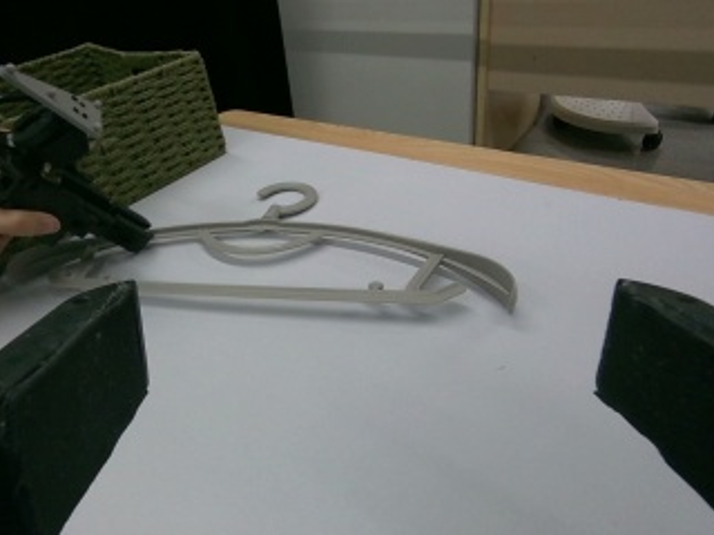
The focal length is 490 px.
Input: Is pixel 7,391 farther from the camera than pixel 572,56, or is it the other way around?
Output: pixel 572,56
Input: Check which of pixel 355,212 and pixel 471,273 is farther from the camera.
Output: pixel 355,212
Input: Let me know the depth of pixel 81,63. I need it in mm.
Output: 646 millimeters
